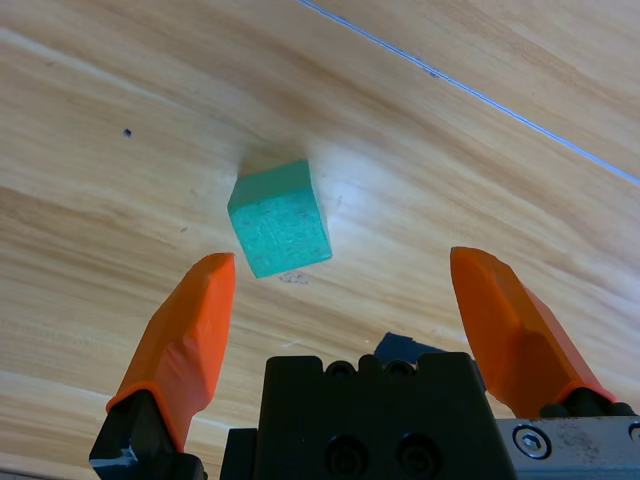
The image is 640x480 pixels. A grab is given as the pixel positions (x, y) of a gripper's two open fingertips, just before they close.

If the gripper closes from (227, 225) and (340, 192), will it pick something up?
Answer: Yes

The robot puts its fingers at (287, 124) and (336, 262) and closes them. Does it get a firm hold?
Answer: Yes

